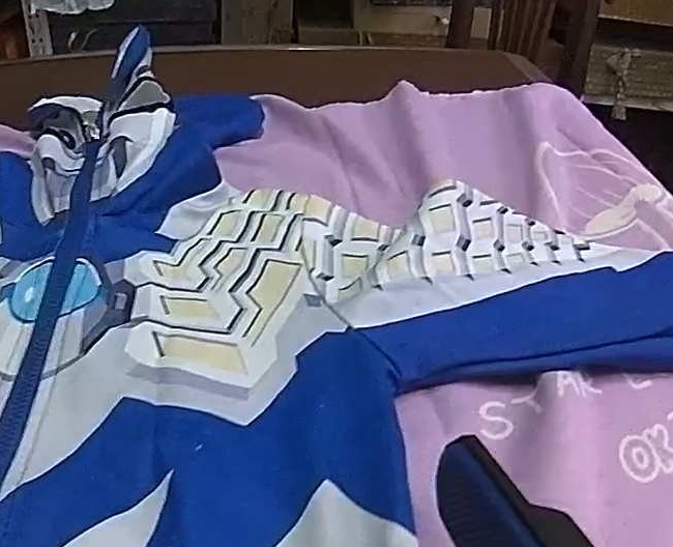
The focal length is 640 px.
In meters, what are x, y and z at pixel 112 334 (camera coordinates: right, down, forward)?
(-0.111, 0.031, 0.302)

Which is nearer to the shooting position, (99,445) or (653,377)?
(99,445)

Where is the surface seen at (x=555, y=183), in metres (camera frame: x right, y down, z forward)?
(0.173, -0.067, 0.471)

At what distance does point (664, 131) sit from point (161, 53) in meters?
1.308

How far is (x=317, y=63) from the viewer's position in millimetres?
692

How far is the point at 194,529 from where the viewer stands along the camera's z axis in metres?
0.221

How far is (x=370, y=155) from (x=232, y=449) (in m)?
0.298

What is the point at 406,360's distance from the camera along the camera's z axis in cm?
30.0

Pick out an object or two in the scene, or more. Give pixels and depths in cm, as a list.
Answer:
- brown table (286,75): 65.9 cm
- blanket (648,520): 24.6 cm
- wooden chair (524,12): 102.8 cm

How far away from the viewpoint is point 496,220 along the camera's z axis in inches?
15.44

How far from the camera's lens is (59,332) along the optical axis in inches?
11.75

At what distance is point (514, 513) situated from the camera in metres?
0.093

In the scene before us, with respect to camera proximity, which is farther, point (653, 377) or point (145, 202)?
point (145, 202)

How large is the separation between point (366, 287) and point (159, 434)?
0.136 m

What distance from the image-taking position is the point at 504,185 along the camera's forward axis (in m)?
0.474

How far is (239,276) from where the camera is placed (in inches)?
14.07

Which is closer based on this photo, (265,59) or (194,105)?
(194,105)

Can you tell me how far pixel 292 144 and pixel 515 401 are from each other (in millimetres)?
297
